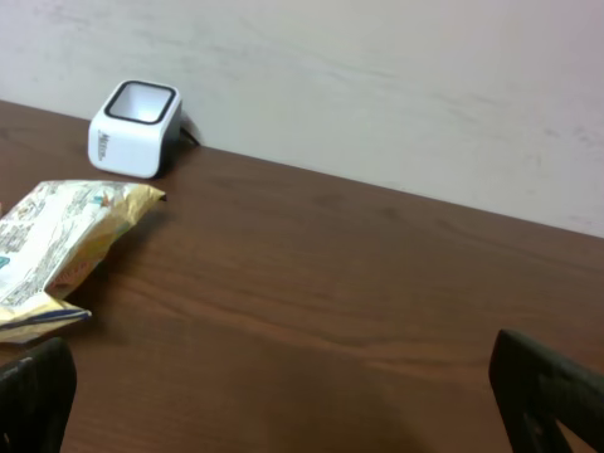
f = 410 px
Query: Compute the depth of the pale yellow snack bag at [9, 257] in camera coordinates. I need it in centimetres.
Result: 28.4 cm.
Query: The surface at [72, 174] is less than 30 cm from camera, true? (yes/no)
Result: No.
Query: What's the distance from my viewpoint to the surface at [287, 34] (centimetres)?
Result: 53.6 cm.
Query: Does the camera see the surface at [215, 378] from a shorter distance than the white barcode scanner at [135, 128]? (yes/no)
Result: Yes.
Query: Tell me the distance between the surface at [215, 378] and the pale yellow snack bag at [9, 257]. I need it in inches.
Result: 6.9 in.
